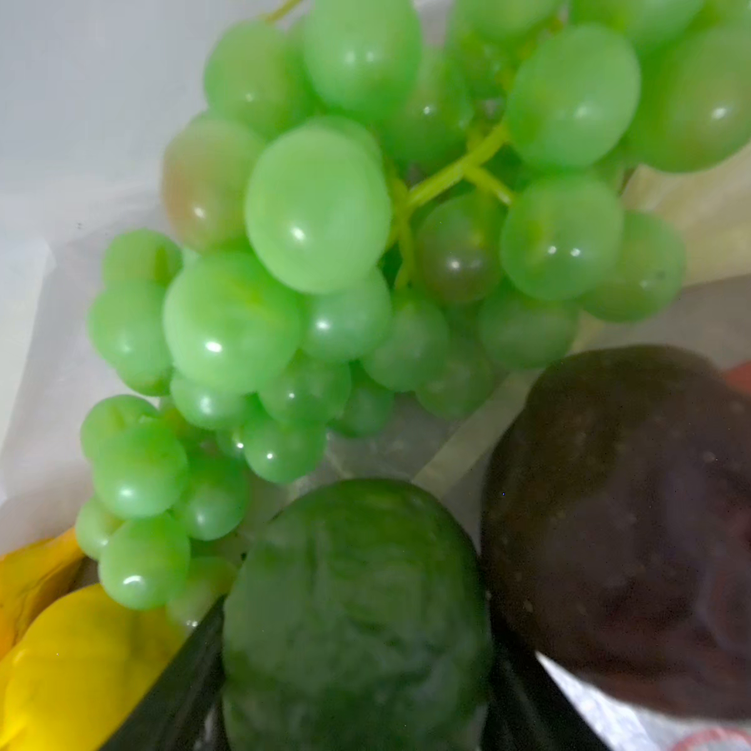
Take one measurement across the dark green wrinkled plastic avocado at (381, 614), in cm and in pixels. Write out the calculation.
Physical span ~ 4.8 cm
Edge pixels: (224, 614), (489, 614)
Span in the image = 489 - 224 = 265 px
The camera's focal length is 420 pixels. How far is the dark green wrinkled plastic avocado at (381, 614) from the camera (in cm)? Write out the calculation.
Depth = focal length * physical span / span in the image = 420 * 4.8 / 265 = 7.6 cm
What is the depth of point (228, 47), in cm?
6.8
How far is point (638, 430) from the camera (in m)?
0.06
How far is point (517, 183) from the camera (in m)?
0.07
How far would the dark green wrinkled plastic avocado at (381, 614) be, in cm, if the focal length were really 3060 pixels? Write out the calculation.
Depth = focal length * physical span / span in the image = 3060 * 4.8 / 265 = 55.4 cm
